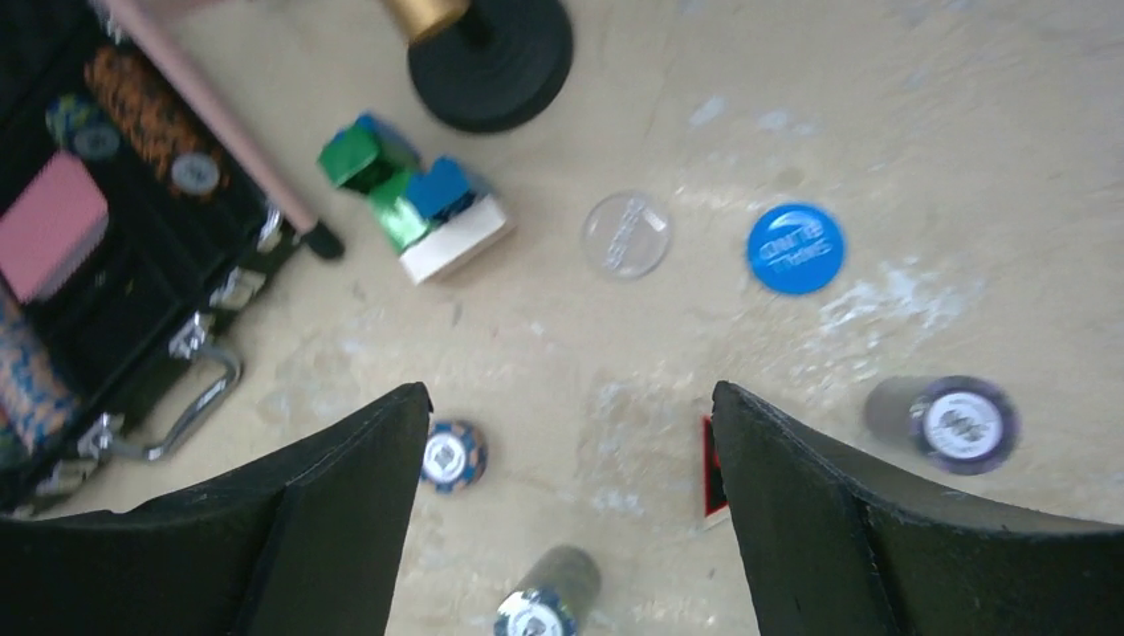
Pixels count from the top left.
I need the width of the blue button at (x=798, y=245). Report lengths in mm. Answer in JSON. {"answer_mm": 49}
